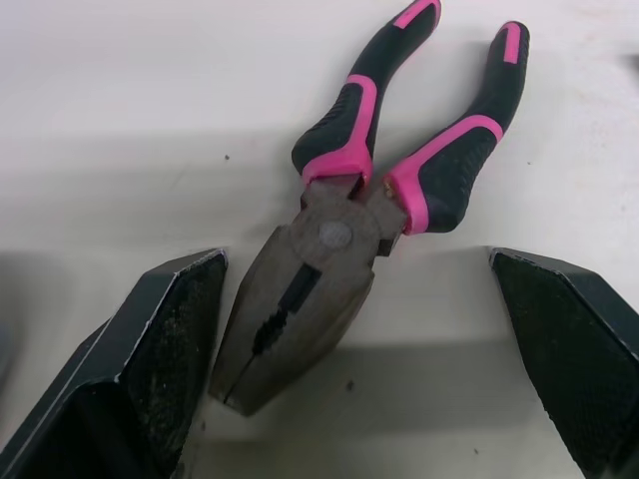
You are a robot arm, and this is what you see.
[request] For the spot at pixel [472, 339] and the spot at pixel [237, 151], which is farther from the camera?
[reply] spot at pixel [237, 151]
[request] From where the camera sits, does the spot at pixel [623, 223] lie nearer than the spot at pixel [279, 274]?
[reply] No.
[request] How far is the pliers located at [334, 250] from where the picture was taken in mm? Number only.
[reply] 85
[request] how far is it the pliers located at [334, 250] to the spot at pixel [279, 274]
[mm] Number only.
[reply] 13
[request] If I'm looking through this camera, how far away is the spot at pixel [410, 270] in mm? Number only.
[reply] 103
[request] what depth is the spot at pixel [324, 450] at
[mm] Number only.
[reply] 83
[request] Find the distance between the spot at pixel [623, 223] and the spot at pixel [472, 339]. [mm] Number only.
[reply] 60
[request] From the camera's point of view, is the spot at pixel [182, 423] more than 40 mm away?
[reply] Yes.
